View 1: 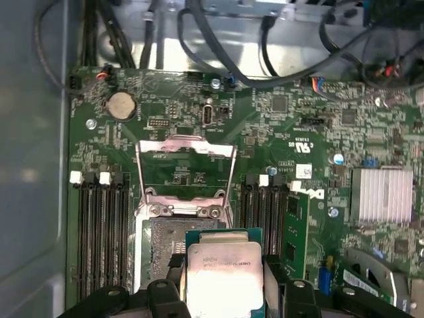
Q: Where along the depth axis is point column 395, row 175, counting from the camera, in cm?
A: 20.8
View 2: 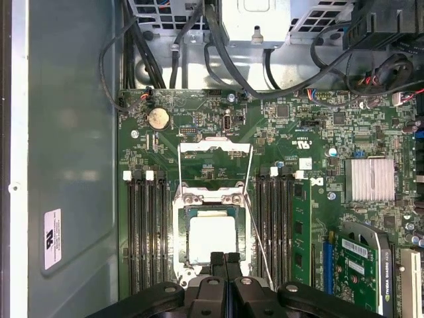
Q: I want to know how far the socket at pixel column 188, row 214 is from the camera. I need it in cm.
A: 25.2
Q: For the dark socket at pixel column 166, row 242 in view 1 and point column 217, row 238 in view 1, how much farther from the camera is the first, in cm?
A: 4.7
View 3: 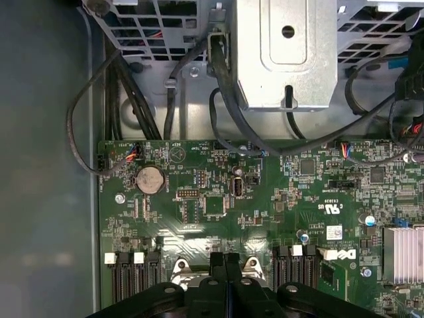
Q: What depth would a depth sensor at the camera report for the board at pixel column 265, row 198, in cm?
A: 20.6
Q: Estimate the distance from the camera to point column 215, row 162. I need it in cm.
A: 20.4
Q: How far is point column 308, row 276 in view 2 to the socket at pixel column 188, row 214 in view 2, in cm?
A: 12.0
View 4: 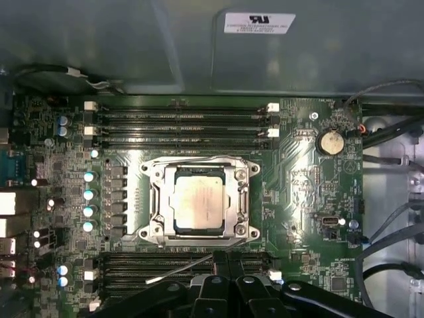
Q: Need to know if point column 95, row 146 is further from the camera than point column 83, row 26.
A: Yep
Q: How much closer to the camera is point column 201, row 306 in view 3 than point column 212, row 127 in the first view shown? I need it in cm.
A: 11.5
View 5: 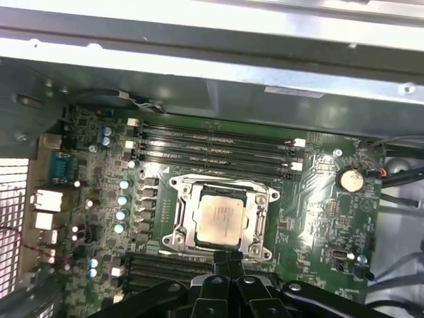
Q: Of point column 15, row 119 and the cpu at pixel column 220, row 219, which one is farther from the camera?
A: cpu at pixel column 220, row 219
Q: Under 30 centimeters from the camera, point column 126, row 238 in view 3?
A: Yep
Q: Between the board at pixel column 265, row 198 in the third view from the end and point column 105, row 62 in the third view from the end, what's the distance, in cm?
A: 15.3
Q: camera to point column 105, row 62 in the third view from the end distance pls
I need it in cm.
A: 18.1
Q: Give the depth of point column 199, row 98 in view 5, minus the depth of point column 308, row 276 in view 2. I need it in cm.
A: -4.0
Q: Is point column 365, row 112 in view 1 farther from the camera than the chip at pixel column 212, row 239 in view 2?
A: Nope
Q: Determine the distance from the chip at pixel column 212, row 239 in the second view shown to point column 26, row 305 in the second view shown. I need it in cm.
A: 16.3
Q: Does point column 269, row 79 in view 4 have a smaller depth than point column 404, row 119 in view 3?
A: Yep
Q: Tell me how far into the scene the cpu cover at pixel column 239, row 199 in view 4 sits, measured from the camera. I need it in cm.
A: 22.0
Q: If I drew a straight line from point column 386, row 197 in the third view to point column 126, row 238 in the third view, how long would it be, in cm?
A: 21.0
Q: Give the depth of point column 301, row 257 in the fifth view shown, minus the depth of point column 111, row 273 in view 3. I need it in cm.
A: 4.3
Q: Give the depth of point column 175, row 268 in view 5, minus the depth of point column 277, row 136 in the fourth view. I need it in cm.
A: 3.4
